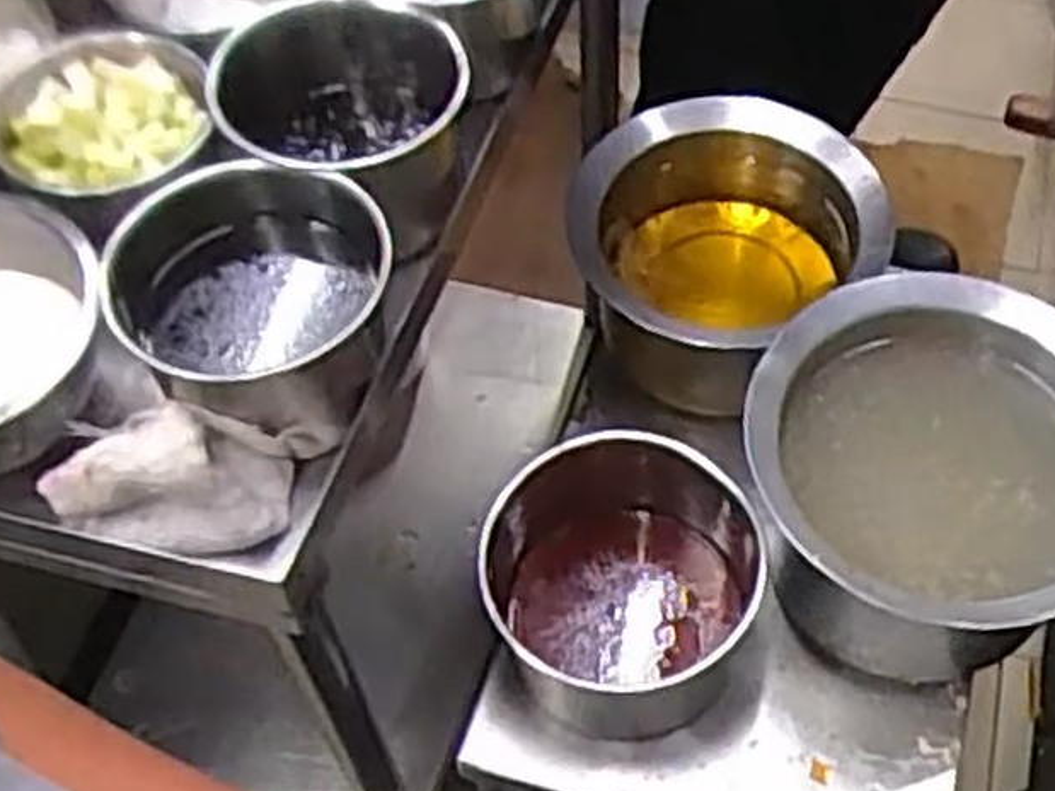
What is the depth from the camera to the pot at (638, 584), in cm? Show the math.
Opposite edges: (623, 428), (623, 742)
True span parallel to the image plane ≈ 24.1 cm
Span in the image = 742 − 428 = 314 px
Focal length ≈ 1320 px
Distance = focal length × true span / span in the image = 1320 × 24.1 / 314 = 101.3 cm
